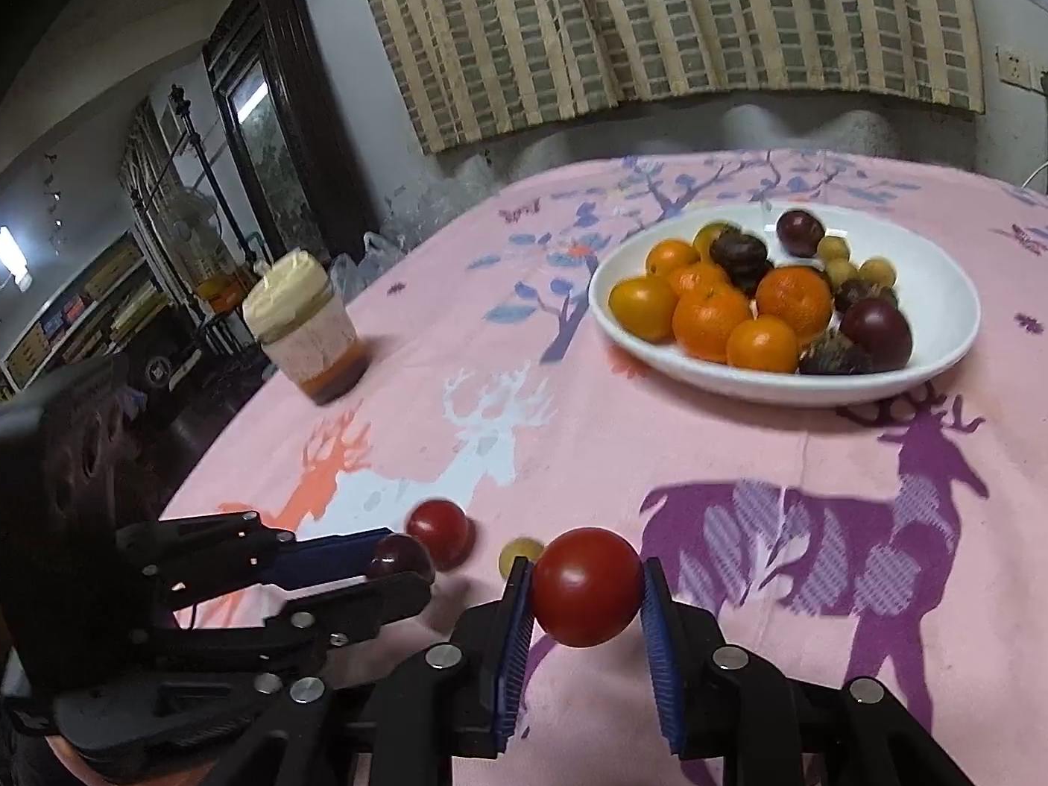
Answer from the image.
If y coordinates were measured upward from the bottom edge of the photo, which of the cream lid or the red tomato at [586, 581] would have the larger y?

the cream lid

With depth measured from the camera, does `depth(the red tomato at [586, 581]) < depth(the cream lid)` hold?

yes

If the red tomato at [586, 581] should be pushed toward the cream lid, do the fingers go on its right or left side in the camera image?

right

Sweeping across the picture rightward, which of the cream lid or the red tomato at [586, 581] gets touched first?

the cream lid

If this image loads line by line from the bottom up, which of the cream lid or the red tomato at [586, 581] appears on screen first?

the red tomato

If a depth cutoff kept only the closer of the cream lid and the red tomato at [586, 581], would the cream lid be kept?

no

